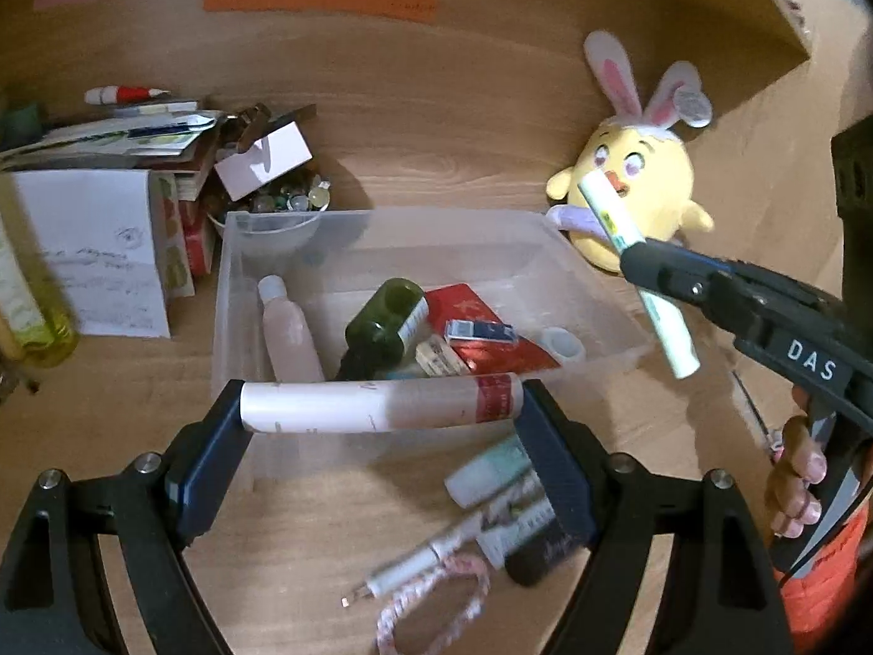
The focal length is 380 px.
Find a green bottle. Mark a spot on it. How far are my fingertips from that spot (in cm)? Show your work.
Where the fingertips would meet: pixel (385, 384), depth ≈ 13.1 cm
Green bottle: pixel (382, 320), depth ≈ 23.9 cm
Forward = object depth − fingertip depth = 23.9 − 13.1 = 10.8 cm
Right of the fingertips ≈ -0.2 cm
Down from the fingertips ≈ -1.3 cm
Distance = √(forward² + right² + down²) = √(10.8² + (-0.2)² + (-1.3)²) = 10.9 cm
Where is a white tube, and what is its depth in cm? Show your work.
Pixel: (379, 404)
Opposite edges: (380, 380), (382, 432)
Size in pixels = √((382 − 380)² + (432 − 380)²) = 52 px
True size ≈ 1.5 cm
Depth = focal length × true size ÷ size in pixels = 380 × 1.5 ÷ 52 = 11.0 cm
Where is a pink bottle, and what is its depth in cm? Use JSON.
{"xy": [289, 335], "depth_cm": 25.1}
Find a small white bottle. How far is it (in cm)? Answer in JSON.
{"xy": [489, 472], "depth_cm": 19.9}
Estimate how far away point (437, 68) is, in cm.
32.9
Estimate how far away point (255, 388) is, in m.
0.10
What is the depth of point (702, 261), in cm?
11.9
